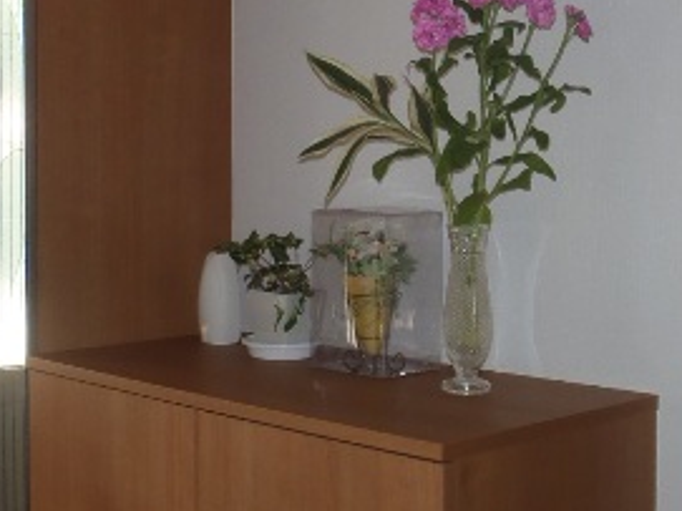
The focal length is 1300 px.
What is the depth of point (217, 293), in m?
2.189
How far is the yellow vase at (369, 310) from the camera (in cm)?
197.2
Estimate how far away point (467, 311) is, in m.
1.736
